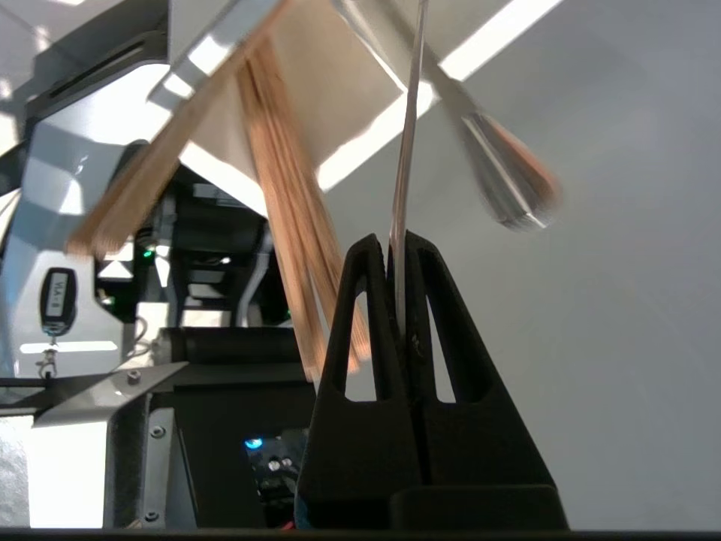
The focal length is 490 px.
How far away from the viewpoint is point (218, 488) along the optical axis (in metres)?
0.318

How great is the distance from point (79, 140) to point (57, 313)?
0.203 m

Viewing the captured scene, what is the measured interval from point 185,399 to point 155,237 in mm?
352

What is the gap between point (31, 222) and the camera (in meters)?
0.561

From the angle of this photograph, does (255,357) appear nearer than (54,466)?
No

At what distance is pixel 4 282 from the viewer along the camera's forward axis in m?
0.617

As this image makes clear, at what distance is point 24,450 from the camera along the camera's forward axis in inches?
13.39

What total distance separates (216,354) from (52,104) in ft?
1.006

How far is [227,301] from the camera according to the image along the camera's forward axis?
74.4cm

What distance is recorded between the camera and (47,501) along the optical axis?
359 millimetres

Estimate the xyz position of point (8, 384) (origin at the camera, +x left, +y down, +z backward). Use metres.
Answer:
(0.265, 0.086, -0.354)

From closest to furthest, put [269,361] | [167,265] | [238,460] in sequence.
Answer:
[238,460], [269,361], [167,265]

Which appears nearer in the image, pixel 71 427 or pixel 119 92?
pixel 71 427

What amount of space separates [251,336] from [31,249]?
1.017ft

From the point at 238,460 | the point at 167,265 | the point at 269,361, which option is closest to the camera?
the point at 238,460

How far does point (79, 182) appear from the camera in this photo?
532mm

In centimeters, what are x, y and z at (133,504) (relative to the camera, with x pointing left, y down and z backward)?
(19.2, 19.7, -40.0)

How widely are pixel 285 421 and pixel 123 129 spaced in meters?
0.349

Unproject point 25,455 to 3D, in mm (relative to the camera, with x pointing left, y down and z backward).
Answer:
(243, 134, -341)

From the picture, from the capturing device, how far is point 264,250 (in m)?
0.728

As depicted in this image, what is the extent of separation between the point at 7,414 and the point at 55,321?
0.092m

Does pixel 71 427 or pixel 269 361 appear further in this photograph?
pixel 269 361

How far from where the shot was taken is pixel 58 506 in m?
0.365
